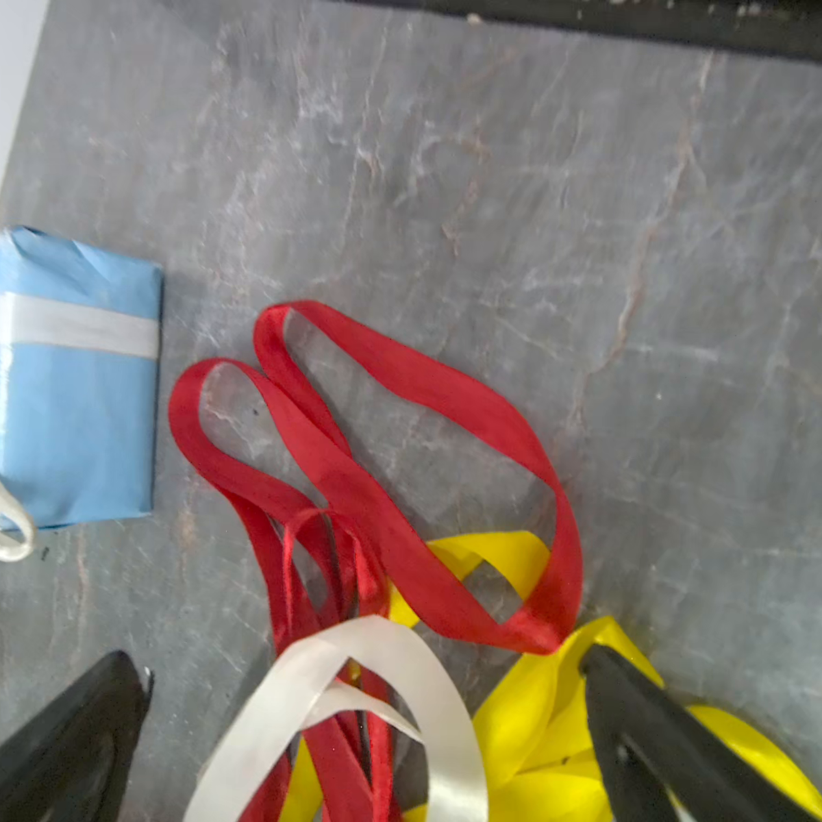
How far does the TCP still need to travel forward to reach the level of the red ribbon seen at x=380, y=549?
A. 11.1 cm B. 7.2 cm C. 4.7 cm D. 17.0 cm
B. 7.2 cm

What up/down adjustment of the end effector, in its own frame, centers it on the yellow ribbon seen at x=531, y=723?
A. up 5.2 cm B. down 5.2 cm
B. down 5.2 cm

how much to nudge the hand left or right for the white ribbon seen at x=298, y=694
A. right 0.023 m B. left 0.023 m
B. left 0.023 m

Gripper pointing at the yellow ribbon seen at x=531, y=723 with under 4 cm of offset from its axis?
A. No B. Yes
A. No

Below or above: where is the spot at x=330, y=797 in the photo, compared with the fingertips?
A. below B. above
A. below

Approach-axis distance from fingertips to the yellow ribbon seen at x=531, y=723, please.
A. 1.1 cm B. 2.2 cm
B. 2.2 cm

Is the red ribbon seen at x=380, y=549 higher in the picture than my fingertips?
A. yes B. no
A. yes

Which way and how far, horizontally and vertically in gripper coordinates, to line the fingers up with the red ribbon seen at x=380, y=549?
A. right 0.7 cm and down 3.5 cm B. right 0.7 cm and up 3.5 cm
A. right 0.7 cm and down 3.5 cm

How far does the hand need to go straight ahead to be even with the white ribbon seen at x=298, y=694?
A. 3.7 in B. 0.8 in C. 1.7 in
C. 1.7 in

